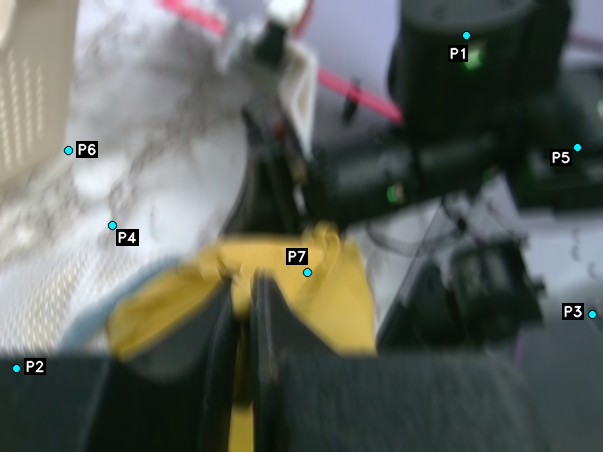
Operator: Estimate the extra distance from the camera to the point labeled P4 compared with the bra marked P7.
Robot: Roughly 21.0 centimetres farther from the camera.
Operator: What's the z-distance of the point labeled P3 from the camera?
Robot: Somewhere near 66.9 centimetres.
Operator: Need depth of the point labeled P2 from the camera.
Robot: The camera is 3.1 centimetres from the point labeled P2.
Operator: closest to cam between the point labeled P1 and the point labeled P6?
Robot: That's the point labeled P1.
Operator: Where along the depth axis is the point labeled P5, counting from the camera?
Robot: It's about 22.0 centimetres away.
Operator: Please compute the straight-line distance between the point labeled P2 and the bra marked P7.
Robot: Roughly 13.8 centimetres.
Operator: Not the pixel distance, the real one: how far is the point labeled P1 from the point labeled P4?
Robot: Around 33.0 centimetres.
